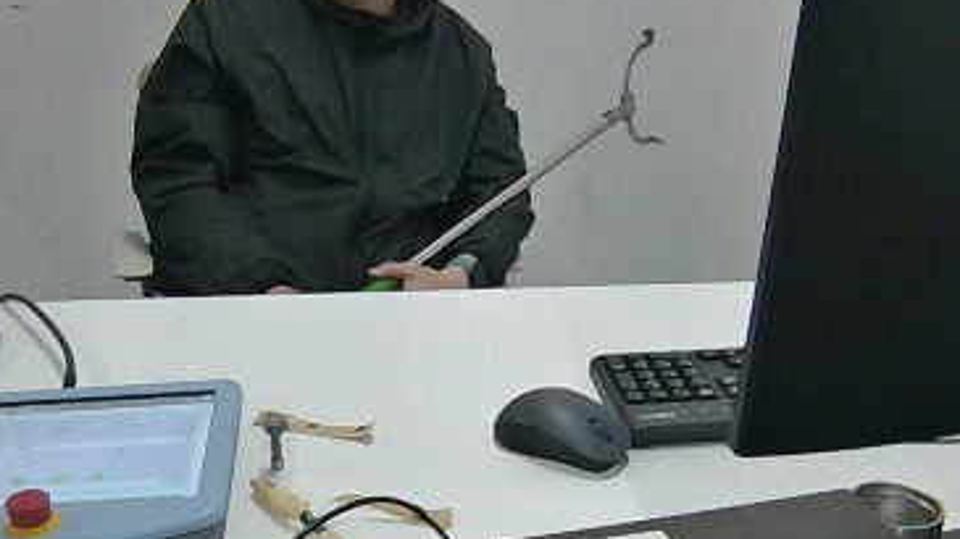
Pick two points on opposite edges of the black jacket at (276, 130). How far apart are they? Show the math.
Real size: about 53.9 cm
Opposite edges: (132, 165), (495, 79)
Size in the image = sqrt((495 - 132)^2 + (165 - 79)^2) = 373 px
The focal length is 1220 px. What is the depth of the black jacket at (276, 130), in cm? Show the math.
Distance = focal length * real size / size in the image = 1220 * 53.9 / 373 = 176.3 cm
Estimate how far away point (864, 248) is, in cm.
59.0
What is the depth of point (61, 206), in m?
2.45
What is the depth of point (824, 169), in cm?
56.4
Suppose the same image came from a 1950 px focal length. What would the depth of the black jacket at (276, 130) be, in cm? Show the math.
Distance = focal length * real size / size in the image = 1950 * 53.9 / 373 = 281.8 cm
